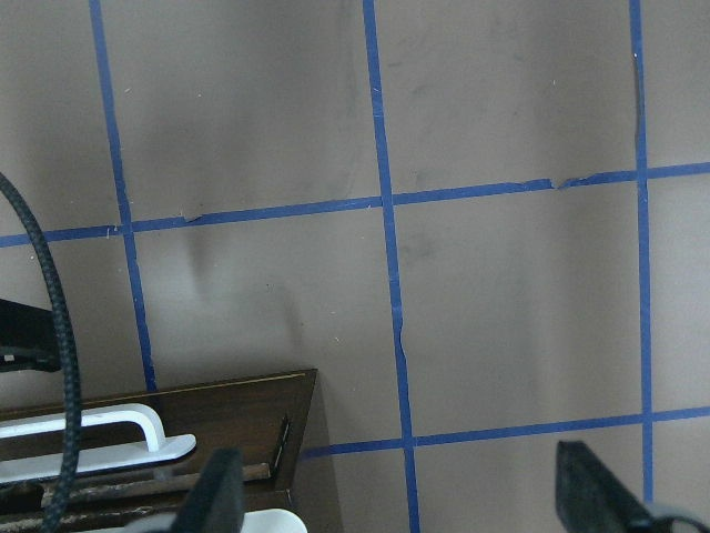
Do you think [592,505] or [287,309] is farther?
[287,309]

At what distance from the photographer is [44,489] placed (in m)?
0.349

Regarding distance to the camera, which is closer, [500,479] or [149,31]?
[149,31]

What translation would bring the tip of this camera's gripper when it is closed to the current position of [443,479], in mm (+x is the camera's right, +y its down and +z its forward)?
(74, 152, 353)

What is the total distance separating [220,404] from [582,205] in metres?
0.372

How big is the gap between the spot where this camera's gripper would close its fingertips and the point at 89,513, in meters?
0.244

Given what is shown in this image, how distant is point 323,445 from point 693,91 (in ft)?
1.563

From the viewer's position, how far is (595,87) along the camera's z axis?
0.462 metres

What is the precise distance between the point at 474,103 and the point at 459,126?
23mm

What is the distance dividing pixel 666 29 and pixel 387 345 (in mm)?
379

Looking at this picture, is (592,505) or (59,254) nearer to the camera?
(592,505)

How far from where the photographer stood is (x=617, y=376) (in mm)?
500

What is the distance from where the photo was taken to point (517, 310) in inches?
19.29

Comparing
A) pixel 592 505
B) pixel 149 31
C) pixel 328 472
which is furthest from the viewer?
pixel 328 472

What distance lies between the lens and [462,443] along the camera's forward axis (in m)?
0.508

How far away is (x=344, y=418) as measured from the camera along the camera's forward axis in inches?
19.82

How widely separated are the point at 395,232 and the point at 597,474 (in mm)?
365

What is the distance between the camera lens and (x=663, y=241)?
48.2cm

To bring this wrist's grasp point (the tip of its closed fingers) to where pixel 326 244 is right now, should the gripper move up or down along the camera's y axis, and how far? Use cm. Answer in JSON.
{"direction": "up", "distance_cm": 8.0}

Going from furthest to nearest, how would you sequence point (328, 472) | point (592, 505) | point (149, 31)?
point (328, 472) > point (149, 31) > point (592, 505)

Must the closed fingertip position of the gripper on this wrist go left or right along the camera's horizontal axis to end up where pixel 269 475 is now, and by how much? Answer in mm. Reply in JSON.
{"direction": "left", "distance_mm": 67}

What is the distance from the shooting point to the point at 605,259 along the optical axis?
1.587ft

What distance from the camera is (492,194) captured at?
475 mm

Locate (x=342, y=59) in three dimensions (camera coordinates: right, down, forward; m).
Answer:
(-0.012, -0.185, 0.457)

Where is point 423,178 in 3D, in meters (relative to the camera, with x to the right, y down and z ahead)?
(0.061, -0.083, 0.472)

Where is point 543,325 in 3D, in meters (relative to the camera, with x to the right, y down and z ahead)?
(0.178, 0.055, 0.492)

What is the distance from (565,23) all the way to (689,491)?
1.545 feet
